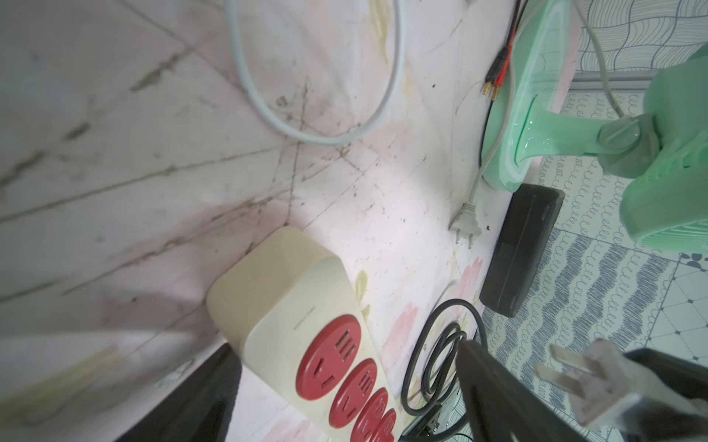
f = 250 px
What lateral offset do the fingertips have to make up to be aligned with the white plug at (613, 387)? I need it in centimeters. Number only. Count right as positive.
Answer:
+8.7
